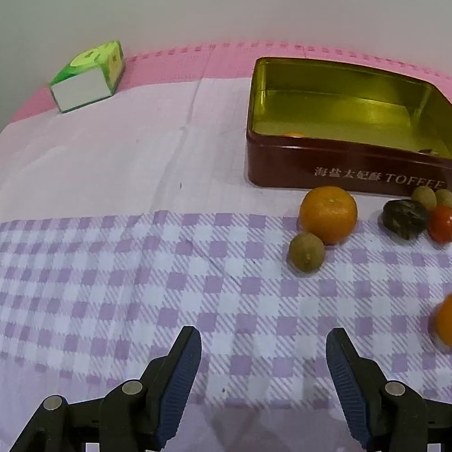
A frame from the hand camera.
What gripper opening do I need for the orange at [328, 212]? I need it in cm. 4.0 centimetres
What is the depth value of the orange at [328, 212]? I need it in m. 0.183 metres
